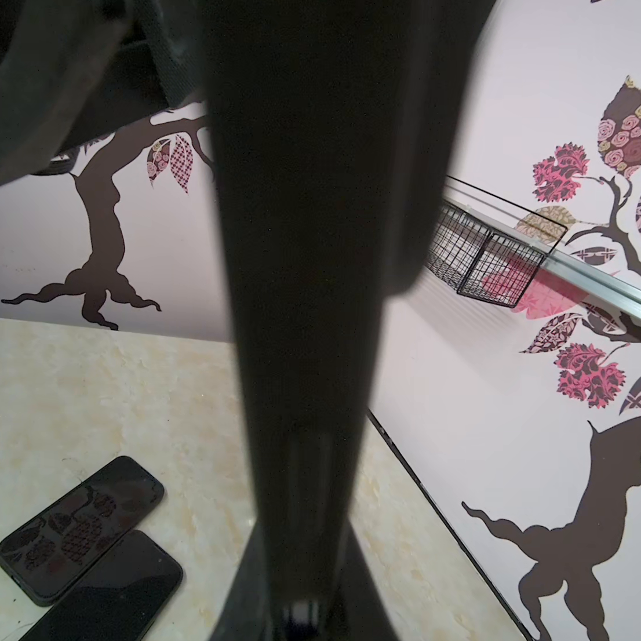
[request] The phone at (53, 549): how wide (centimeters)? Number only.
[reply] 7.0
